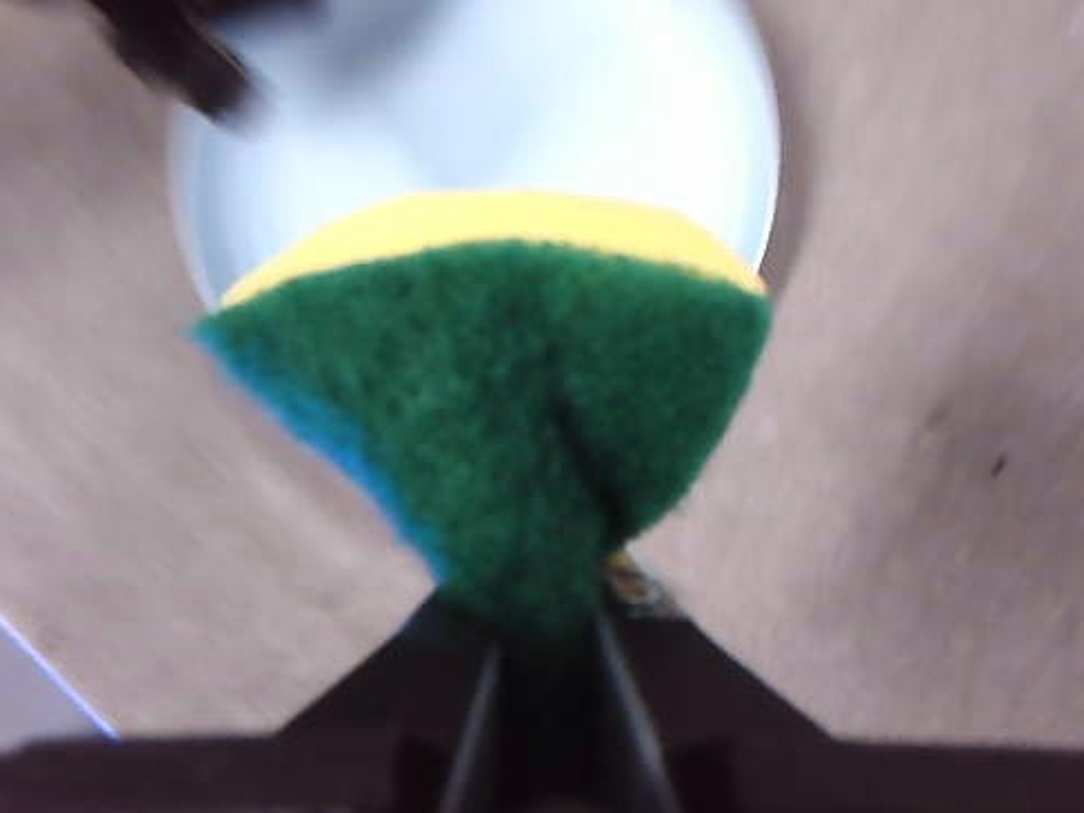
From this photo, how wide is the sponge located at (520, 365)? 4.5cm
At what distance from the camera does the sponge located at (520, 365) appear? 9.6cm
